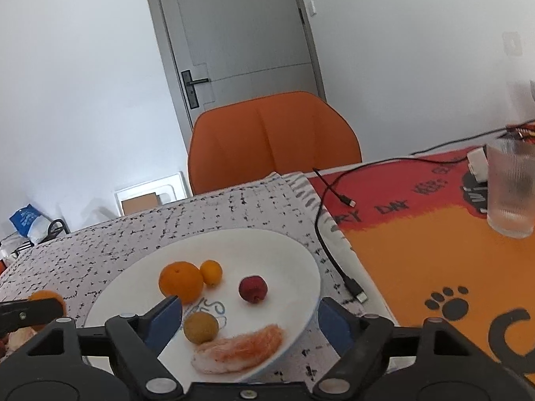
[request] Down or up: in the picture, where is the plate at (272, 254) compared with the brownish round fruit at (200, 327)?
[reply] up
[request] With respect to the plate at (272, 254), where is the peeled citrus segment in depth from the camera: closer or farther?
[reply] closer
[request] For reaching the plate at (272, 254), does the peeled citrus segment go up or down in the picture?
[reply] up
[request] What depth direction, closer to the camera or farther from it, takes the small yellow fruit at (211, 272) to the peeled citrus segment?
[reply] closer
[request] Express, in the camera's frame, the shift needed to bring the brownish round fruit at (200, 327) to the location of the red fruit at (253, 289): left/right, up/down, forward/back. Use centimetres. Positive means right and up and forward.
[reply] +4.0, +2.4, +3.0
